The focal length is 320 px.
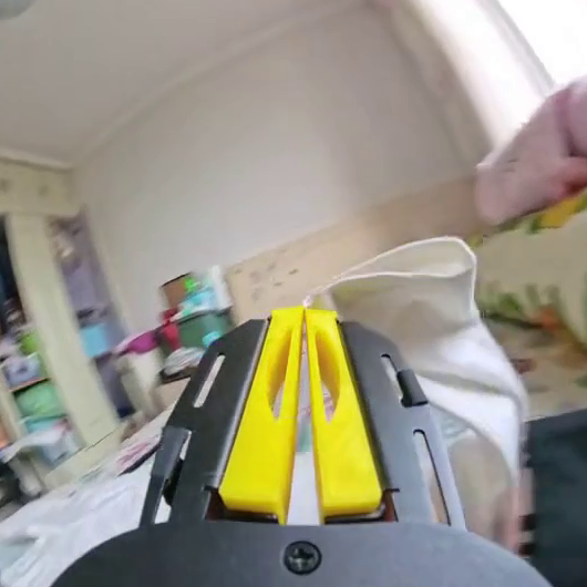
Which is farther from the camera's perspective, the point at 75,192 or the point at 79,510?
the point at 75,192

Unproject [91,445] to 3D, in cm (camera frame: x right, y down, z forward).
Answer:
(-218.4, 157.3, 272.7)

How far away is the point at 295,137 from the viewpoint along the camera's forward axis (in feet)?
9.602

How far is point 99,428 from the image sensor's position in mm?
2916

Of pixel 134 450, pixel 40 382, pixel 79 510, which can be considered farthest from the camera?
pixel 40 382

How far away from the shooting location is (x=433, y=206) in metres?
2.642

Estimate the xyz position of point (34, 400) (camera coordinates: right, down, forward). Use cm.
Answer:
(-257.2, 98.8, 239.2)

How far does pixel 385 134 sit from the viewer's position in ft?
8.907

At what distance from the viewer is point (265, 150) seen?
3009 millimetres

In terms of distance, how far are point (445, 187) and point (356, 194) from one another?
32.75 inches

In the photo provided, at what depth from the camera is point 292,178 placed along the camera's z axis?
9.751 feet

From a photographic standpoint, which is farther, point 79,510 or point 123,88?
point 123,88

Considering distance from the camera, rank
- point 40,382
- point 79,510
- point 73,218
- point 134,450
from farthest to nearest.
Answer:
point 73,218 → point 40,382 → point 134,450 → point 79,510

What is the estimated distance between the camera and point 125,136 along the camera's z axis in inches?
134.11

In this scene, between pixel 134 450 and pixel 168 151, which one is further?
pixel 168 151

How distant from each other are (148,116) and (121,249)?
1.652 metres

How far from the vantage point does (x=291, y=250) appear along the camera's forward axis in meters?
2.995

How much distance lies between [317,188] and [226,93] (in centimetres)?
152.0

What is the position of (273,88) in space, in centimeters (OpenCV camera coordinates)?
(-22.0, -212.9, 291.4)

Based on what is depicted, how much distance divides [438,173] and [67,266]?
426.3 centimetres

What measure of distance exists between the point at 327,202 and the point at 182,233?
1591 mm

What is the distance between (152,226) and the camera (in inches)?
133.93

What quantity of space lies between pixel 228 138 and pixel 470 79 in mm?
2346
